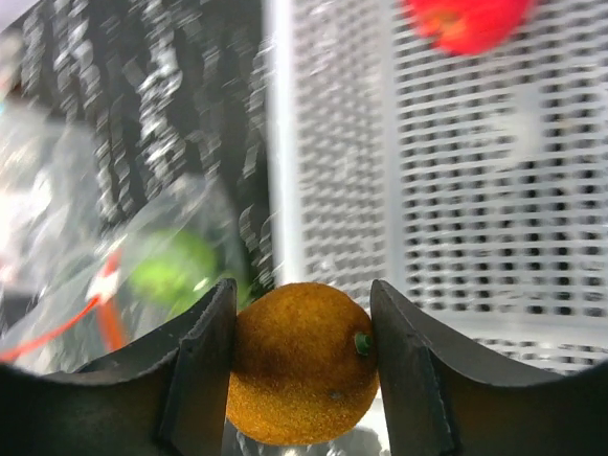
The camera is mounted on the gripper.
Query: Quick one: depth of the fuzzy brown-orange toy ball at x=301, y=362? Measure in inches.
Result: 4.3 in.
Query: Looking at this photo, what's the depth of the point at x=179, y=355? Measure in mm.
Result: 82 mm.
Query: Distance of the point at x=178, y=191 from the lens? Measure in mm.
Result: 437 mm.
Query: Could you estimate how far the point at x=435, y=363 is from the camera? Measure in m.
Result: 0.076 m.
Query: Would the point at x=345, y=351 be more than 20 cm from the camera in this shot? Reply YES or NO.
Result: NO.
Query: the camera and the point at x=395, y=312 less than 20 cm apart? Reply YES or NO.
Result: YES.
